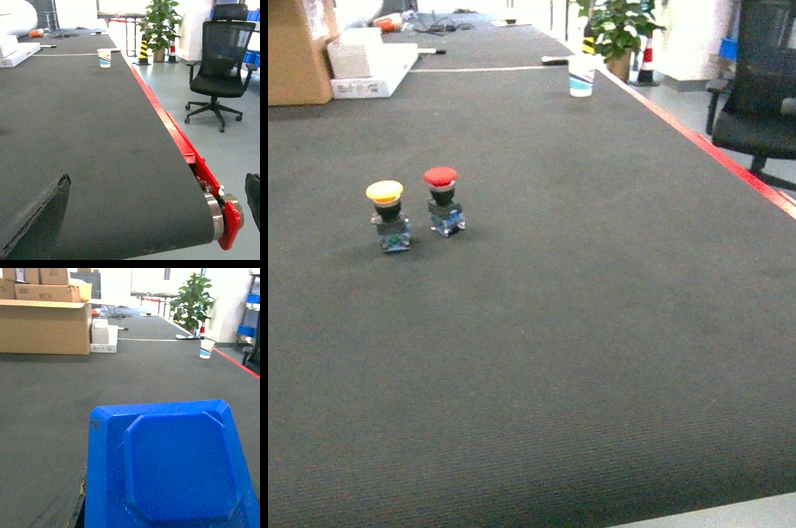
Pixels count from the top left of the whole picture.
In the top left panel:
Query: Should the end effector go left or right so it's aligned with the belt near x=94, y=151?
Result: Left
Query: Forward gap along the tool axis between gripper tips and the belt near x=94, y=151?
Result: About 33.6 cm
